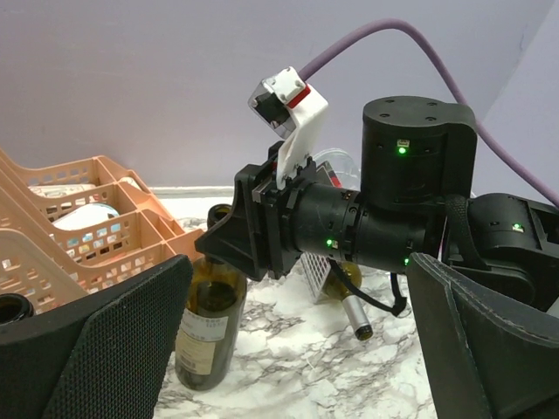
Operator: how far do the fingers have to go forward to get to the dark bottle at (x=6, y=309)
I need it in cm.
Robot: 2.7 cm.
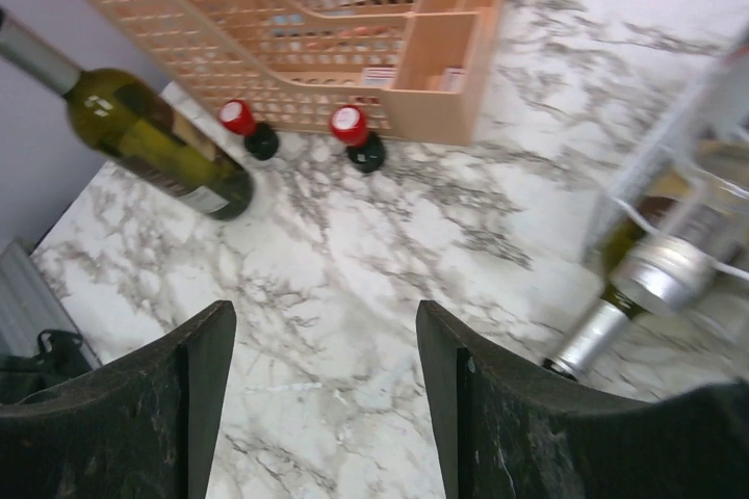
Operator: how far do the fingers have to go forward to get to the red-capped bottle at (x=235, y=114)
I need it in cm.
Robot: 33.6 cm.
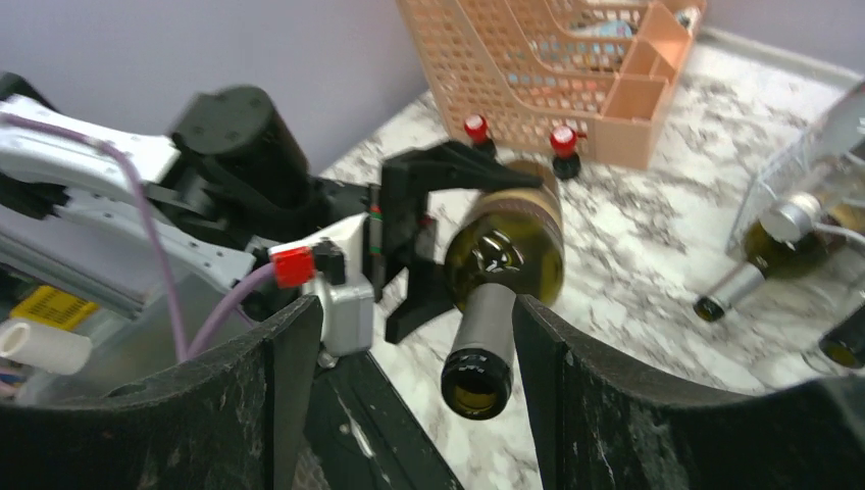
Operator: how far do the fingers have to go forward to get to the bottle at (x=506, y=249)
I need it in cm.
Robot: 7.6 cm.
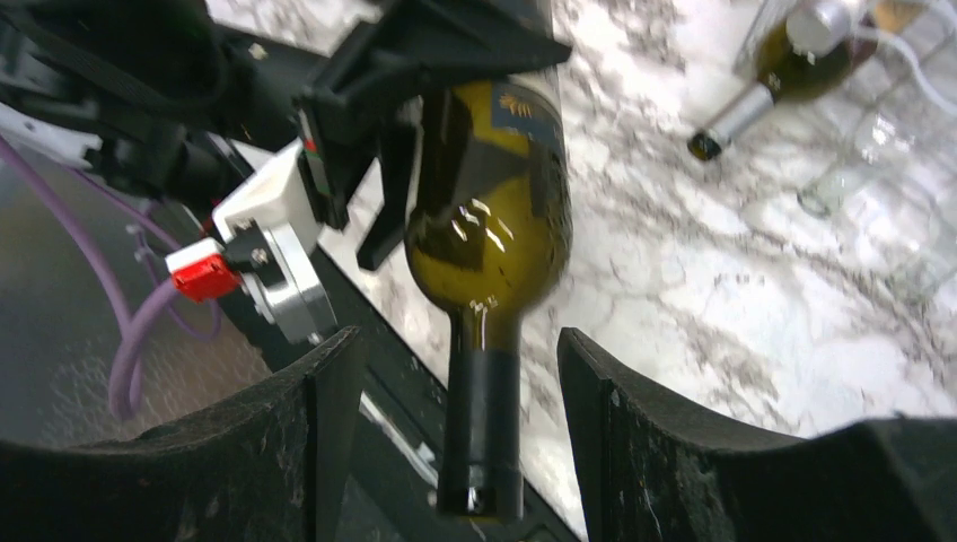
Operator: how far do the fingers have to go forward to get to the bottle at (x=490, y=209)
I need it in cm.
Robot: 6.5 cm.
